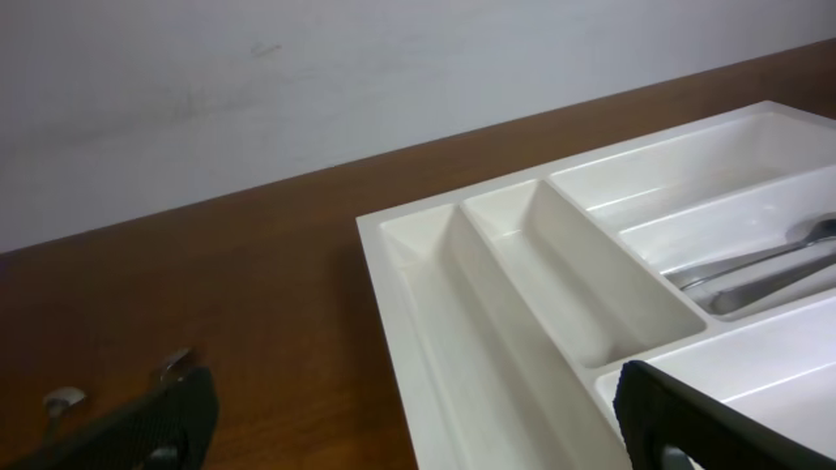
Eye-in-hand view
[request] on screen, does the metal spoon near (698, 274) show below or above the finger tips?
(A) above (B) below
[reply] A
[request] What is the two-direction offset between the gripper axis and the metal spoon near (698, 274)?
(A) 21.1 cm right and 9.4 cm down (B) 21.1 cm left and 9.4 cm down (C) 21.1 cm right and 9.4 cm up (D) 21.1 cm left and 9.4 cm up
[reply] A
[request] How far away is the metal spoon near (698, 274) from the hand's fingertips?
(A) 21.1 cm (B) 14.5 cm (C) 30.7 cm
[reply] C
